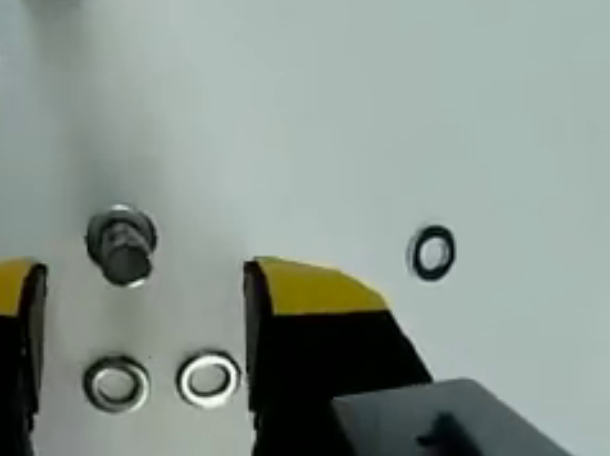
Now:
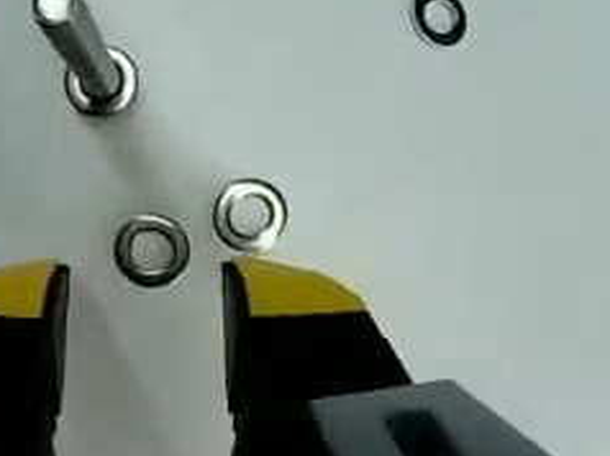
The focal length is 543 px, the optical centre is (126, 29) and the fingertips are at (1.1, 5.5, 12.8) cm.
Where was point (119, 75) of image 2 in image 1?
[141, 270]
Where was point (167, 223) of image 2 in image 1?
[137, 371]
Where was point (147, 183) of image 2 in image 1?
[132, 334]
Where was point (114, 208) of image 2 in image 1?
[96, 342]
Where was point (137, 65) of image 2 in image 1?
[158, 232]
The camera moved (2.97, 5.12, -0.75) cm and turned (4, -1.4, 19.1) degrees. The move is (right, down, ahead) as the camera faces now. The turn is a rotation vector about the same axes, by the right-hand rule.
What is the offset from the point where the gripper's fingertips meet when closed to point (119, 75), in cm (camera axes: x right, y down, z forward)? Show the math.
Match in image 1: (141, 270)
Lens distortion: significant, but it mostly cancels in the depth
Without the rotation = (141, 270) rotated by (-4, 1.4, -19.1) degrees = (242, 296)
Disparity in y = 296 - 75 = 221 px
Pixels from centre = 296 - 29 = 267 px
Depth = (focal length * move down - pixels from centre * move ahead) / disparity = (543 * 5.12 - 267 * (-0.75)) / 221 = (2780.16 - (-200.25)) / 221 = 2980.41 / 221 = 13.5 cm
Right of the camera = (x - centre x) * depth / focal length = (119 - 126) * 13.5 / 543 = -0.2 cm
Down from the camera = (y - centre y) * depth / focal length = (75 - 29) * 13.5 / 543 = 1.1 cm
From the fingertips = (right, down, depth) - fingertips = (-0.2, 1.1, 13.5) - (1.1, 5.5, 12.8) = (-1.3, -4.4, 0.7) cm
Is that point where the fingertips would close? no
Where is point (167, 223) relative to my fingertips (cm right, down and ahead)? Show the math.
Match in image 1: (137, 371)
Lens distortion: too large to triangulate
Depth by eye ≈ 13.7 cm
Right of the camera ≈ 1.1 cm
Down from the camera ≈ 5.2 cm
From the fingertips = (right, down, depth) - fingertips = (1.1, 5.2, 13.7) - (1.1, 5.5, 12.8) = (0.0, -0.3, 0.9) cm
Is that point where the fingertips would close? maybe
